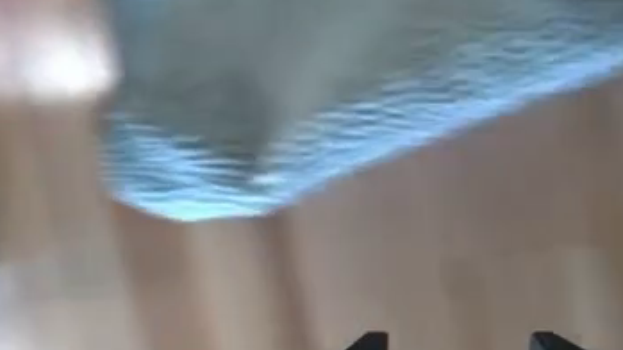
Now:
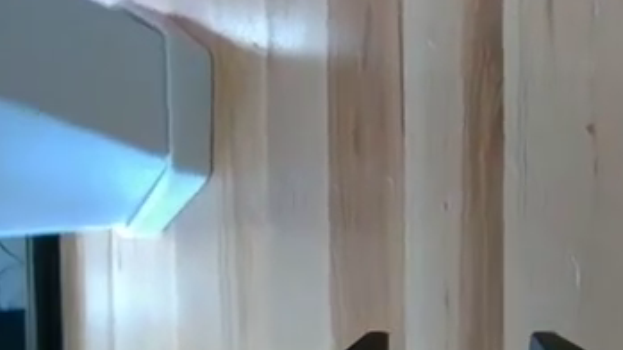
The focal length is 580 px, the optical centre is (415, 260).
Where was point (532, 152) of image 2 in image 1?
[317, 203]
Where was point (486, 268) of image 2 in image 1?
[298, 332]
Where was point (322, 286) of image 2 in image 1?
out of view
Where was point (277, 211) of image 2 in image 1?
[73, 296]
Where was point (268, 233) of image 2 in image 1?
[69, 321]
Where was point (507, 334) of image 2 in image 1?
out of view
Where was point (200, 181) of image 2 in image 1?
out of view
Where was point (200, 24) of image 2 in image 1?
out of view
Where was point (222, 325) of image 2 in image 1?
out of view
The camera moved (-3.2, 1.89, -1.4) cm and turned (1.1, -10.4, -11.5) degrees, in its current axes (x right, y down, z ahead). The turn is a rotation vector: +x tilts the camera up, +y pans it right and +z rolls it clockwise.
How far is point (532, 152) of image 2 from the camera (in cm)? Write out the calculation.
In image 1: (317, 203)
Lens distortion: small
Without the rotation = (317, 203) rotated by (-1.1, 10.4, 11.5) degrees = (435, 207)
Disparity in x = 435 − 532 = -97 px
Pixels from centre = 435 − 415 = 20 px
Depth = (focal length × move right − pixels from centre × move ahead) ÷ disparity = (580 × (-3.2) − 20 × (-1.4)) ÷ (-97) = (-1856 − (-28)) ÷ (-97) = -1828 ÷ (-97) = 18.8 cm
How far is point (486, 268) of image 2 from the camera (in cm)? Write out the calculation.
In image 1: (298, 332)
Lens distortion: small
Without the rotation = (298, 332) rotated by (-1.1, 10.4, 11.5) degrees = (391, 328)
Disparity in x = 391 − 486 = -95 px
Pixels from centre = 391 − 415 = -24 px
Depth = (focal length × move right − pixels from centre × move ahead) ÷ disparity = (580 × (-3.2) − (-24) × (-1.4)) ÷ (-95) = (-1856 − 33.6) ÷ (-95) = -1889.6 ÷ (-95) = 19.9 cm
